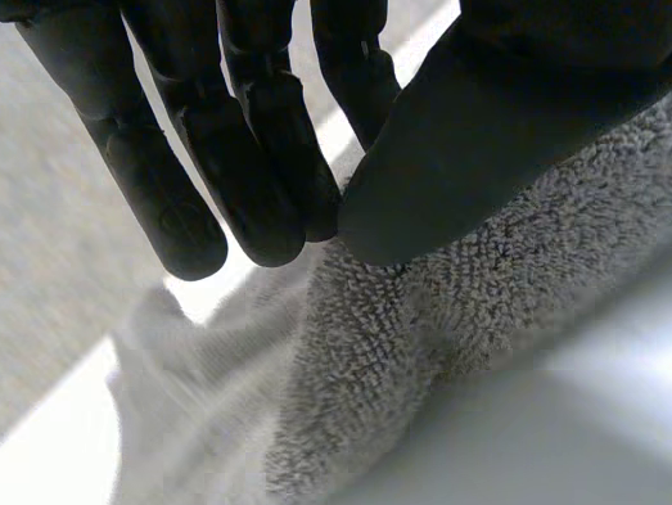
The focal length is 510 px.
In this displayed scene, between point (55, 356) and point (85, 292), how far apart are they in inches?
3.54

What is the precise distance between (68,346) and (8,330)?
7.1cm

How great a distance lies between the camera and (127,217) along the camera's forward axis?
2.146 ft

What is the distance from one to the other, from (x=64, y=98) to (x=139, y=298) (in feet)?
0.87

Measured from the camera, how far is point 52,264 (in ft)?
2.04

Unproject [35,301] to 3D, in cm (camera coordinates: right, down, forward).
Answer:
(-37.4, 6.1, 61.7)

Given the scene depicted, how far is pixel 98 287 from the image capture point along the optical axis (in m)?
0.65

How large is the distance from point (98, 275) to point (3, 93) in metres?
0.24

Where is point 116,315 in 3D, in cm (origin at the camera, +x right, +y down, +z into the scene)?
(-29.1, 8.4, 65.8)

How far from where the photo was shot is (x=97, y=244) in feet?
2.10

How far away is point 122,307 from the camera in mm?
661

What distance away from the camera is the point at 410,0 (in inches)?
31.39

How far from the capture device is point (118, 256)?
2.146ft

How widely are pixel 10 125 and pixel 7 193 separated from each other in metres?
0.08

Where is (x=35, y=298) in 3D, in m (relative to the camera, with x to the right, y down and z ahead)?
(-0.374, 0.058, 0.616)

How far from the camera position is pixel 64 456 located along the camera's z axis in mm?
435

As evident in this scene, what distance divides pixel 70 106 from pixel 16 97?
0.06 meters

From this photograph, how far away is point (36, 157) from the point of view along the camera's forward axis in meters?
0.60
